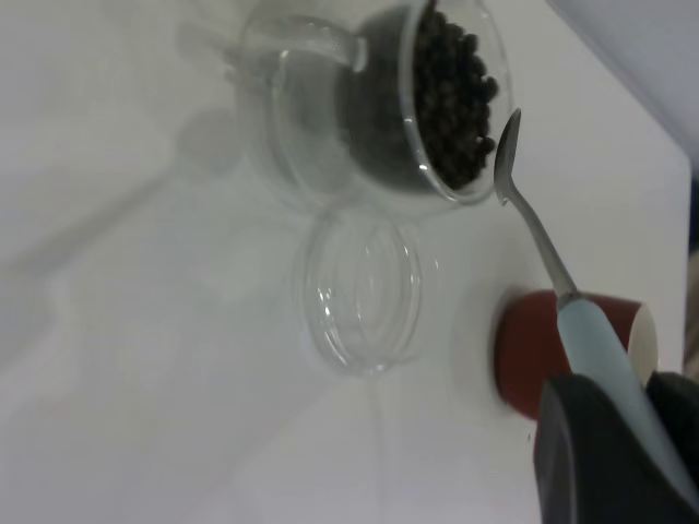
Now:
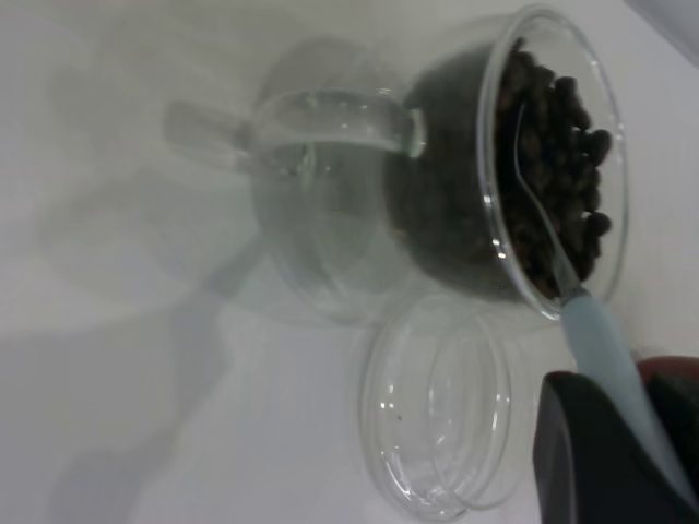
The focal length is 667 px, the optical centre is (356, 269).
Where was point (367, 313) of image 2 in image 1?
[317, 209]
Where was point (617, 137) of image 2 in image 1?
[526, 106]
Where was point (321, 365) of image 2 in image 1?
[281, 240]
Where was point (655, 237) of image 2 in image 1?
[554, 196]
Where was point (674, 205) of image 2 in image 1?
[572, 173]
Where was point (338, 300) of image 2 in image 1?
[295, 194]
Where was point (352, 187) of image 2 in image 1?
[310, 108]
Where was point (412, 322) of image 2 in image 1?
[351, 223]
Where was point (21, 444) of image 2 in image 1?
[71, 248]
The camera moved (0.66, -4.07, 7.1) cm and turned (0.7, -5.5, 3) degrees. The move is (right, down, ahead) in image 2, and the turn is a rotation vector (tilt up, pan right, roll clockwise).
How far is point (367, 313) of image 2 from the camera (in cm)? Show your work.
Match in image 1: (317, 209)
Lens distortion: small
With the camera's turn undone = (317, 209) rotated by (-0.7, 5.5, -3) degrees = (378, 218)
Parallax in y = 218 - 313 = -95 px
Pixels from centre = 218 - 269 = -51 px
Depth = (focal length × move down - pixels from centre × move ahead) / parallax = (667 × (-4.07) - (-51) × 7.1) / (-95) = (-2714.69 - (-362.1)) / (-95) = -2352.59 / (-95) = 24.8 cm
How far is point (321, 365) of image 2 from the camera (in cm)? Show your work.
Match in image 1: (281, 240)
Lens distortion: small
With the camera's turn undone = (281, 240) rotated by (-0.7, 5.5, -3) degrees = (344, 251)
Parallax in y = 251 - 365 = -114 px
Pixels from centre = 251 - 269 = -18 px
Depth = (focal length × move down - pixels from centre × move ahead) / parallax = (667 × (-4.07) - (-18) × 7.1) / (-114) = (-2714.69 - (-127.8)) / (-114) = -2586.89 / (-114) = 22.7 cm
